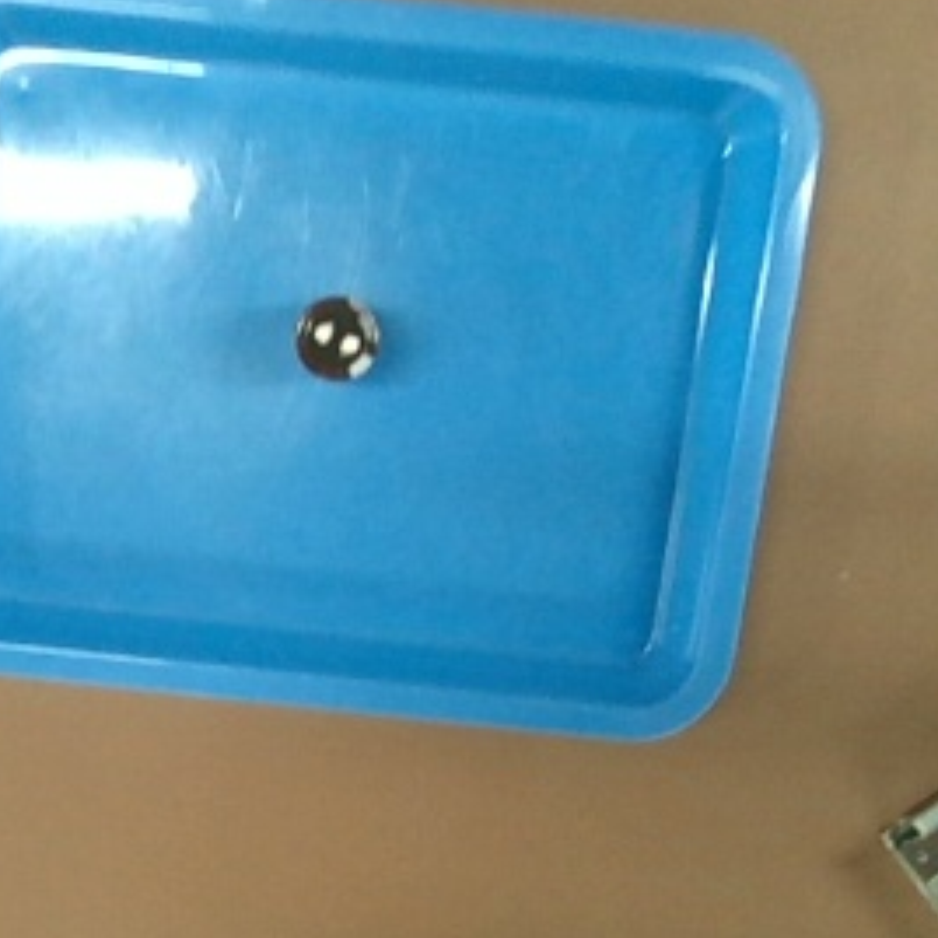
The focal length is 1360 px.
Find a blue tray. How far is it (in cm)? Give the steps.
Pixel: (498, 526)
Endpoints: (301, 701), (374, 1)
Size in the image = √((374 - 301)² + (701 - 1)²) = 704 px
Physical size ≈ 26.1 cm
Distance from the camera = focal length × physical size / size in the image = 1360 × 26.1 / 704 = 50.4 cm
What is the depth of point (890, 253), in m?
0.53
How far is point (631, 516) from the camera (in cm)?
54.7
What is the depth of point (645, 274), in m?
0.53
